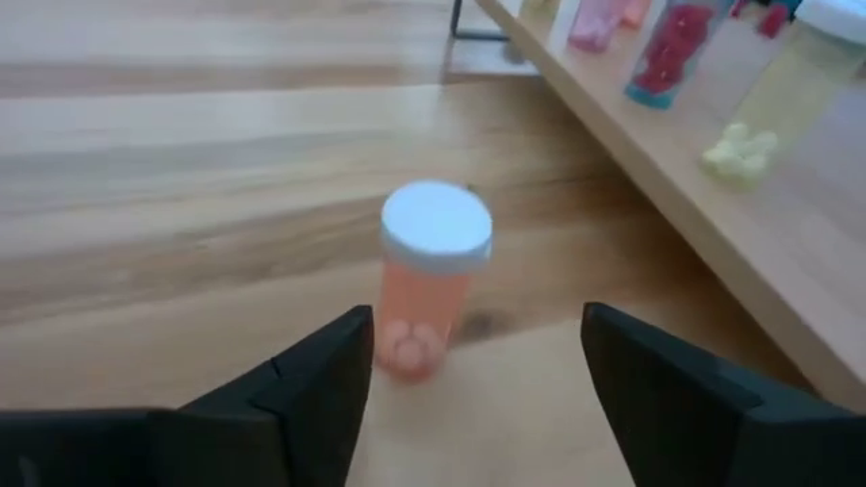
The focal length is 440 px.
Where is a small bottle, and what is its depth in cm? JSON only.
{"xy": [816, 65], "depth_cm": 13.3}
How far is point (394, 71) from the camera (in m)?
0.277
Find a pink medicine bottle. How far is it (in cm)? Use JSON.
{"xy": [437, 222], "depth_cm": 10.2}
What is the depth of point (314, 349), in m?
0.079
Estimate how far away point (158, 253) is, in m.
0.158
